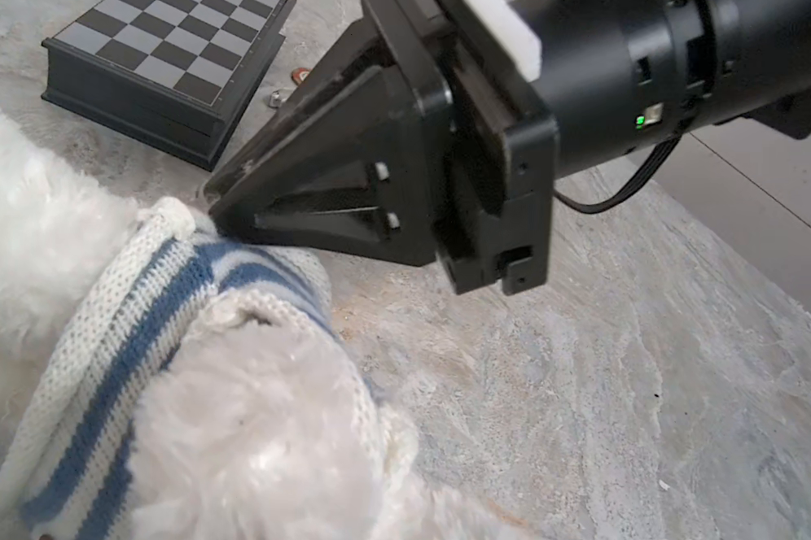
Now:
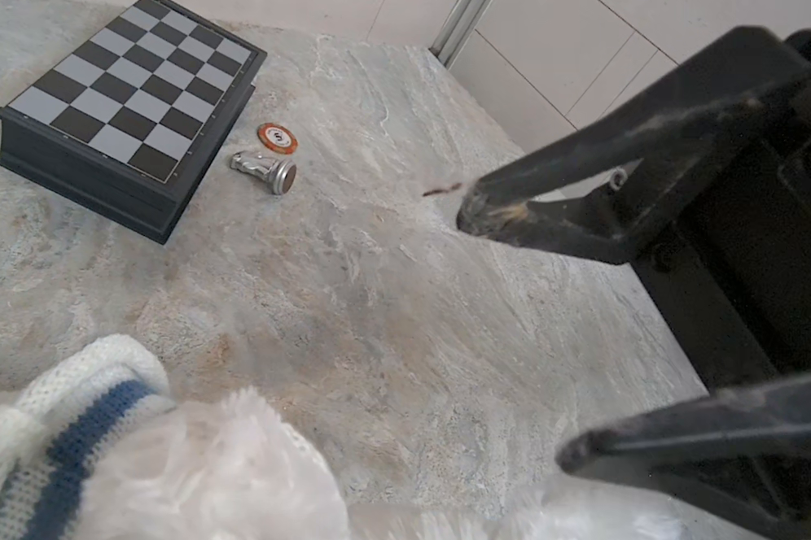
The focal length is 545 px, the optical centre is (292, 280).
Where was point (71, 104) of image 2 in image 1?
[113, 37]
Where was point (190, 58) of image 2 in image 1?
[223, 2]
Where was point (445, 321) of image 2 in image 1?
hidden
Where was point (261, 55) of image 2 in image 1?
[291, 1]
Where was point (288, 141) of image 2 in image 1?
hidden
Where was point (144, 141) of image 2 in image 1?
[187, 70]
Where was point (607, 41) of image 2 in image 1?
out of view
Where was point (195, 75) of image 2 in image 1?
[229, 16]
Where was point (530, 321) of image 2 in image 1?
[581, 246]
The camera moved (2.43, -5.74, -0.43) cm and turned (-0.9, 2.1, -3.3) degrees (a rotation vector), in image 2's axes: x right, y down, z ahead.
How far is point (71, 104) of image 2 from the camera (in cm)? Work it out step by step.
Match in image 1: (113, 37)
Lens distortion: small, but non-square pixels can throw off triangulation
Depth by eye ≈ 38.0 cm
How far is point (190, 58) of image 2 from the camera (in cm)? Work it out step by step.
Match in image 1: (223, 2)
Lens distortion: small, but non-square pixels can throw off triangulation
Depth by eye ≈ 47.8 cm
